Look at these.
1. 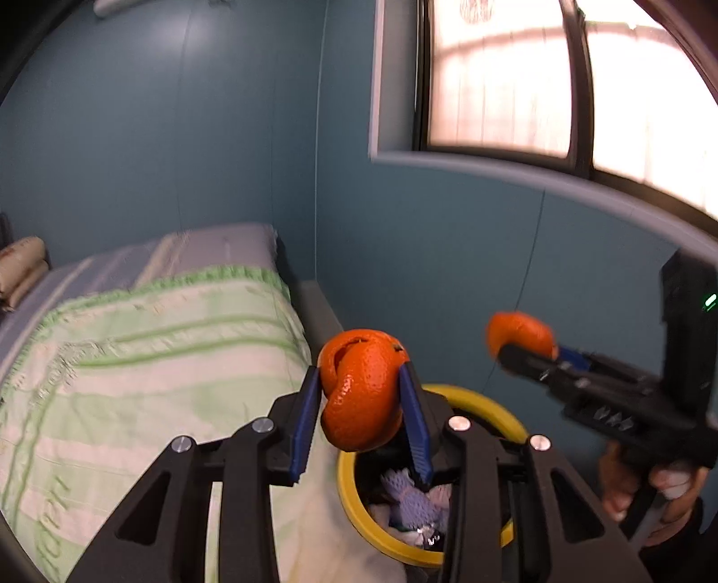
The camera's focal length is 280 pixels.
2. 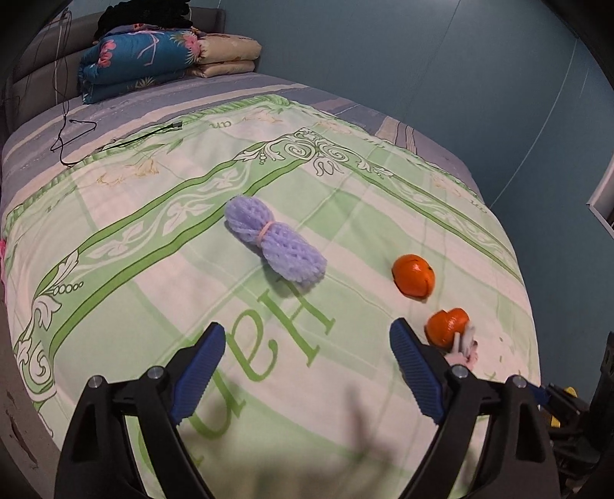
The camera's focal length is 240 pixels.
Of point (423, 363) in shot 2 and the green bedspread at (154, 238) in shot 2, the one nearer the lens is point (423, 363) in shot 2.
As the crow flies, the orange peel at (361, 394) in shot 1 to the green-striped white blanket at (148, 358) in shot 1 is 57.0 centimeters.
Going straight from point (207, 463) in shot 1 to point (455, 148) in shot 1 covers 89.1 centimeters.
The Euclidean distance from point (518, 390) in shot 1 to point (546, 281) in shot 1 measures 21.1 centimeters.
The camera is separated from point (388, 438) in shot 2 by 14.7 centimeters.
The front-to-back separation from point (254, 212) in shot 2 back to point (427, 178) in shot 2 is 28.0 centimeters.
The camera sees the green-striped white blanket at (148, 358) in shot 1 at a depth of 45.0 centimeters.
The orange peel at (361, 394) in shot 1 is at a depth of 10.5 centimeters.
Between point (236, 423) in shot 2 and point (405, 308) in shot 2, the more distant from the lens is point (405, 308) in shot 2.
